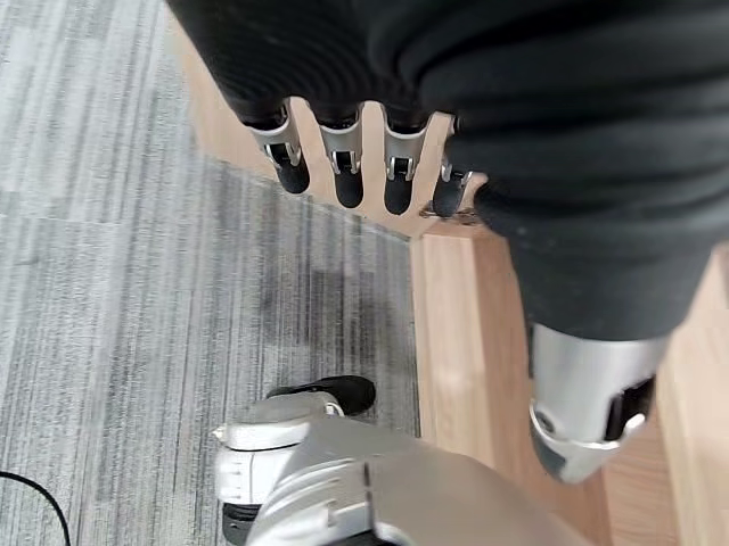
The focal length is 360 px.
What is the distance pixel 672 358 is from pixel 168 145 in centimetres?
76.9

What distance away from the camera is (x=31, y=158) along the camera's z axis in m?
0.574

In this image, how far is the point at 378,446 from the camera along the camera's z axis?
8.38 inches

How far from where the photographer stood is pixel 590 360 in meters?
0.073

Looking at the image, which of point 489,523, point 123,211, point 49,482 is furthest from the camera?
point 123,211

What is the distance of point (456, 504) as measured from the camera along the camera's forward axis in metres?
0.144

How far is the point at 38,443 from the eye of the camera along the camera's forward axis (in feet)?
1.621

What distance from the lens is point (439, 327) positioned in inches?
25.37

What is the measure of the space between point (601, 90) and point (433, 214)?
56.9 cm

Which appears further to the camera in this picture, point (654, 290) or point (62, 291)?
point (62, 291)

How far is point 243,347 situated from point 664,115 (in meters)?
0.621

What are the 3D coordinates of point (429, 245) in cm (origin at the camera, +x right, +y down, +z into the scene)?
(10.9, -8.9, 67.2)

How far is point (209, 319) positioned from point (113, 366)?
0.148m

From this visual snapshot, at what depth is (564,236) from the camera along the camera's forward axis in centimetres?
5.9

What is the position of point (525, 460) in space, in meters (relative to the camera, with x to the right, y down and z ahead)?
(0.270, 0.297, 0.630)

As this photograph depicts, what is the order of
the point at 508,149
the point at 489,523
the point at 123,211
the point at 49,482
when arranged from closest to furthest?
1. the point at 508,149
2. the point at 489,523
3. the point at 49,482
4. the point at 123,211

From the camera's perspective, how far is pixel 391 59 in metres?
0.063

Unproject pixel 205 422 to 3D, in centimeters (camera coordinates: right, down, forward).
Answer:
(-26.0, 20.5, 55.8)

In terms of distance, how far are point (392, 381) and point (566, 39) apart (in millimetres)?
652

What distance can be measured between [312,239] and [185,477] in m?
0.437

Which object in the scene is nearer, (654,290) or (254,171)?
(654,290)

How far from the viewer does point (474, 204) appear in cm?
7.6
